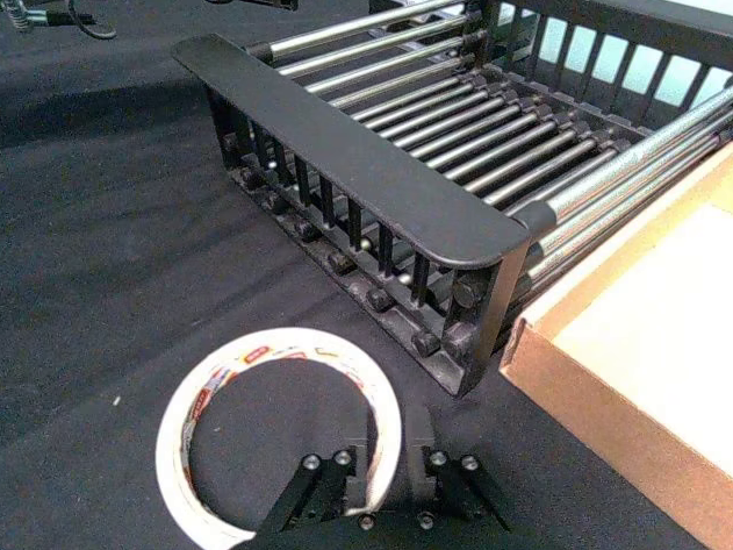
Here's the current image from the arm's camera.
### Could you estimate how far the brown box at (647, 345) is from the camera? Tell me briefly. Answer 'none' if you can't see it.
Estimated at 8.2 inches.

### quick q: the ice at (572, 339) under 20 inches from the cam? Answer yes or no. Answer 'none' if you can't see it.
none

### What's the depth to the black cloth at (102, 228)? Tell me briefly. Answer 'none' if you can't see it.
Close to 10.8 inches.

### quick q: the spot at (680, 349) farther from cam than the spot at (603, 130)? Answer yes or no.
no

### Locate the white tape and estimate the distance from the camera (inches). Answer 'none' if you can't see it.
(278, 431), 7.2 inches

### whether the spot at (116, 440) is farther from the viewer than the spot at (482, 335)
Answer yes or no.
yes

